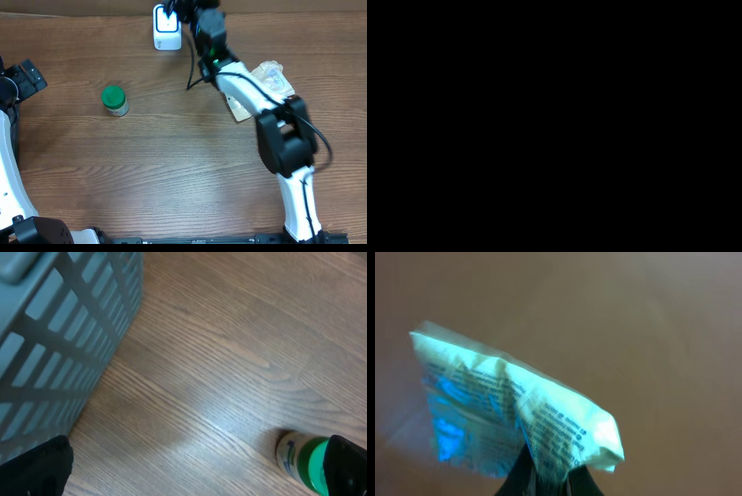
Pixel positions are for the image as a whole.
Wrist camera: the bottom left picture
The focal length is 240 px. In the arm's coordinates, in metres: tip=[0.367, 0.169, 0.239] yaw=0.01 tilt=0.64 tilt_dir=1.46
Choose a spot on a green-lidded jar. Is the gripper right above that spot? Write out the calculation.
Green-lidded jar: at (304, 461)
Spot straight below the gripper: (171, 421)
Offset right in the picture ≈ 0.148 m
Offset up in the picture ≈ -0.041 m
Picture right, in the arm's axes = (cos(yaw), sin(yaw)) = (cos(0.01), sin(0.01)) = (1.000, 0.010)
Picture up, in the arm's axes = (-sin(yaw), cos(yaw)) = (-0.010, 1.000)
Move = offset right * picture right + offset up * picture up = 0.148 * (1.000, 0.010) + (-0.041) * (-0.010, 1.000) = (0.148, -0.040) m
Target = tip + move = (0.367, 0.169) + (0.148, -0.040) = (0.515, 0.129) m
Distance to move = sqrt(0.148^2 + (-0.040)^2) = 0.153 m
Lined up (within 0.02 m)? 0.153 >= 0.02, so no
